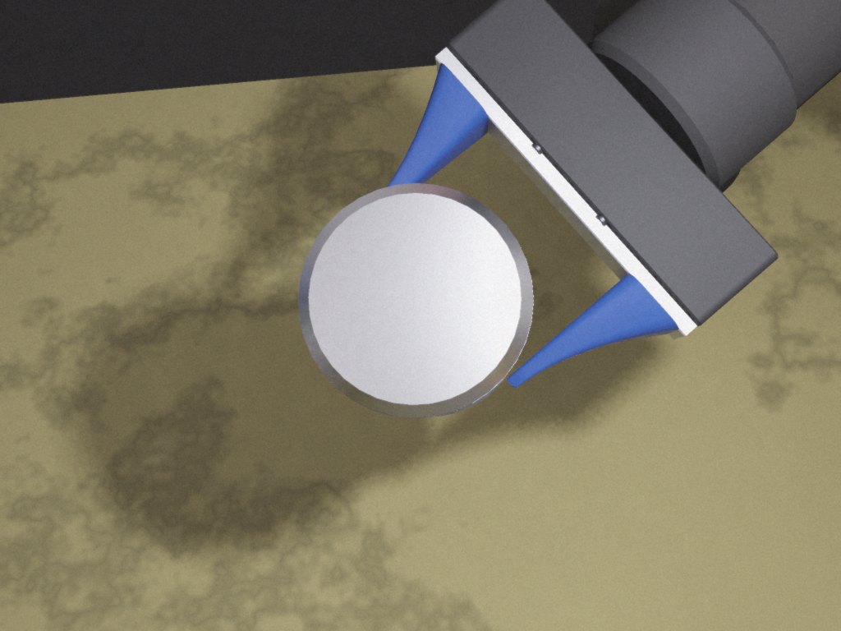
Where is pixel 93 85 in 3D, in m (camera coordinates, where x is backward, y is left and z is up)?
(-1.938, 0.585, 0.410)

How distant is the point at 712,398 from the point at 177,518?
1.009 ft

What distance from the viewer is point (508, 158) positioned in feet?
2.348

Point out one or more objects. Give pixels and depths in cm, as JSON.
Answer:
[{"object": "can", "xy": [415, 301], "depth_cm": 33.6}]

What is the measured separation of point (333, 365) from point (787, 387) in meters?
0.377

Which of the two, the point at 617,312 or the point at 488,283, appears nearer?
the point at 488,283

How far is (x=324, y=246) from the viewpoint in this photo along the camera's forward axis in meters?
0.339

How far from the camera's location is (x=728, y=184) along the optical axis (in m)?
0.691

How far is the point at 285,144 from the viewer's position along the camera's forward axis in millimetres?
724

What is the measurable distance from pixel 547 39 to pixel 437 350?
0.411ft

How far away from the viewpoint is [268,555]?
575 millimetres

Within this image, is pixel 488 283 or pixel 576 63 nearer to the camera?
pixel 488 283

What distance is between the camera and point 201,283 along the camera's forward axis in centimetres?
66.6

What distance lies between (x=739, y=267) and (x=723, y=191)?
33.9 cm

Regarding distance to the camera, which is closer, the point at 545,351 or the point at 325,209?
the point at 545,351

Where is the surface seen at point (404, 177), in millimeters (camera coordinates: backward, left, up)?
(-390, 6, 49)

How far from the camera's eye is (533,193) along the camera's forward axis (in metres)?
0.701

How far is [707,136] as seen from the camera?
0.362m
